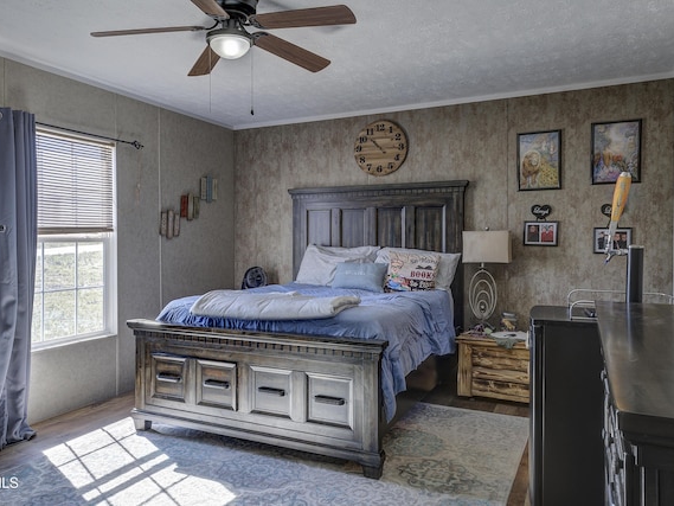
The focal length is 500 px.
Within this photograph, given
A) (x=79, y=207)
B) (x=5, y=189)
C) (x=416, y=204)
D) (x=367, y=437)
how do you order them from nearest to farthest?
(x=367, y=437) → (x=5, y=189) → (x=79, y=207) → (x=416, y=204)

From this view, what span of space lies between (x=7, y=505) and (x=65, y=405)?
1.44m

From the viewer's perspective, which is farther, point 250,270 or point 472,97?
point 250,270

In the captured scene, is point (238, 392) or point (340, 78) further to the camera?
point (340, 78)

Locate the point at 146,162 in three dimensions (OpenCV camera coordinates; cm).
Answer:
(-170, -80, 444)

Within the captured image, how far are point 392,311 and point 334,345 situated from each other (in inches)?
20.5

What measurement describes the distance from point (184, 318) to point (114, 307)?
125 cm

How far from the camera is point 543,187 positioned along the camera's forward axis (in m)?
4.32

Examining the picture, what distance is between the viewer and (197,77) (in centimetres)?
392

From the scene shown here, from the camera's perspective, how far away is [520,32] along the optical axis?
3084 mm

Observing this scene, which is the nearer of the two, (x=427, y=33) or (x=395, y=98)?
(x=427, y=33)

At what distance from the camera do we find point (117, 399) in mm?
4076

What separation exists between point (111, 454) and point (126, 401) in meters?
1.12

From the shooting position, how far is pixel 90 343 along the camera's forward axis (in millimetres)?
3937

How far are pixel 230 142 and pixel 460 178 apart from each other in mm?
2584

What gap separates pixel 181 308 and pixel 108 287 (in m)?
1.21

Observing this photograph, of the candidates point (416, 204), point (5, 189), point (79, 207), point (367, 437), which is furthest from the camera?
point (416, 204)

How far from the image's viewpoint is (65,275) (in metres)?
3.85

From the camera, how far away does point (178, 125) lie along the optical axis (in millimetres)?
4823

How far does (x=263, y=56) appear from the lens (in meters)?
3.47

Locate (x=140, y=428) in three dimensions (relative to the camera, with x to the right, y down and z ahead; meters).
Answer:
(-1.32, 1.18, 3.36)

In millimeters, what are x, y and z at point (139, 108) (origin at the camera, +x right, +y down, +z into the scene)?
(-1735, -1268, 4381)

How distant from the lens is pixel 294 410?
290 centimetres
